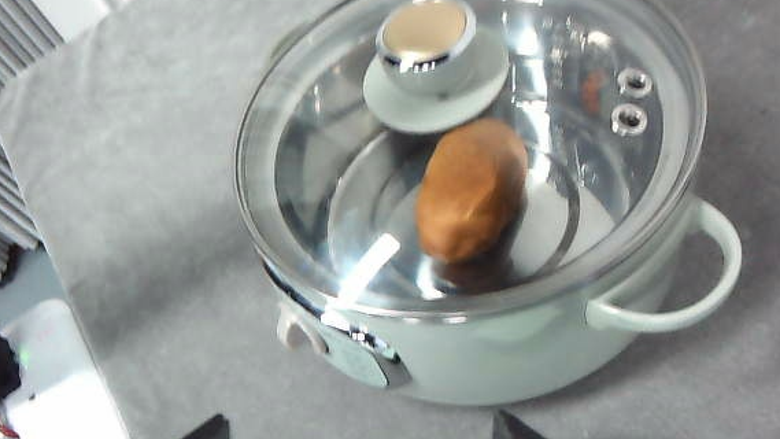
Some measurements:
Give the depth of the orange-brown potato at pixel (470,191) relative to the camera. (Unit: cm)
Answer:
34.3 centimetres
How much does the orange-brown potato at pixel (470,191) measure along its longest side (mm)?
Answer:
92 millimetres
